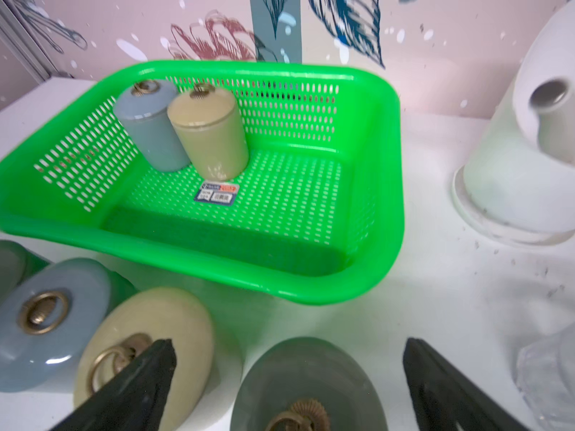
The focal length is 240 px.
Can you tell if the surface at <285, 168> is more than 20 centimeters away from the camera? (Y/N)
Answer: Y
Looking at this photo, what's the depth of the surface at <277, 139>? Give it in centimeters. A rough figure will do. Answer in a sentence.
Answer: The z-distance from the camera to the surface at <277, 139> is 36 centimeters.
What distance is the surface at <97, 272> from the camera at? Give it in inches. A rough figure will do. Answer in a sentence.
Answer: Measured from the camera, the surface at <97, 272> is 7 inches away.
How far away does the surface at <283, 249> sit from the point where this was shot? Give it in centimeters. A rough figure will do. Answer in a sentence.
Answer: From where the picture was taken, the surface at <283, 249> is about 27 centimeters away.
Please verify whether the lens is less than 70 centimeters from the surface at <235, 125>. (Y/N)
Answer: Y
